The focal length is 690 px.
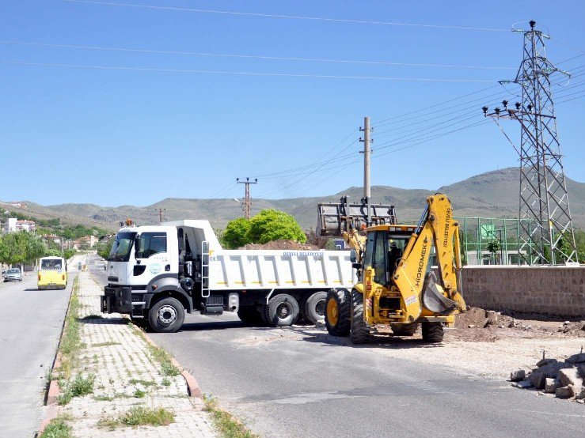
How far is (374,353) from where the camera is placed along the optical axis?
14904mm

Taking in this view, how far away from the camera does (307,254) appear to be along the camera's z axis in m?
22.3

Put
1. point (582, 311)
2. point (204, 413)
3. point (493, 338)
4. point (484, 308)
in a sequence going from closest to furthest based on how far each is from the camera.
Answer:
point (204, 413), point (493, 338), point (582, 311), point (484, 308)

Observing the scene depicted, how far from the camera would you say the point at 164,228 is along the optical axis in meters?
20.4

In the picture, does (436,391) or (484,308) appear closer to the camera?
(436,391)

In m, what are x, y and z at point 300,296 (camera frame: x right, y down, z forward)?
(0.25, 2.48, 22.25)

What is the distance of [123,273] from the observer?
782 inches

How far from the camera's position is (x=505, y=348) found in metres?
15.3

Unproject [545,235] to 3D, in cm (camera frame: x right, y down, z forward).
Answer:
(1561, 105, 4272)

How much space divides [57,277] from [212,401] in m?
45.1

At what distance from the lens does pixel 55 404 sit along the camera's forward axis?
30.6 feet

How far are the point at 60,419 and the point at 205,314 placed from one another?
12569 mm

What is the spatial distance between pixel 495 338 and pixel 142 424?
11.4m

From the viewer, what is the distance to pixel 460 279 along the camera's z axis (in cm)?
1573

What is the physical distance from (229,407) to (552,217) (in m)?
34.4

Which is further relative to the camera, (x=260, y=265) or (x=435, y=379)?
(x=260, y=265)

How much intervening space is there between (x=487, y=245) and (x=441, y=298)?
33.3 m

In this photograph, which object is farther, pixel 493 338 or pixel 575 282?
pixel 575 282

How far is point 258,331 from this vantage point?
20.5m

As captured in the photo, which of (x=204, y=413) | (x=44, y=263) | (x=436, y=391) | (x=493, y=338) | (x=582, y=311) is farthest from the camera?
(x=44, y=263)

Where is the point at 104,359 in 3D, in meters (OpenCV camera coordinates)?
(-3.62, 2.70, 13.32)

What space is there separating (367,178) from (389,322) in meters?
14.3

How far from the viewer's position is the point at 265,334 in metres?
19.6
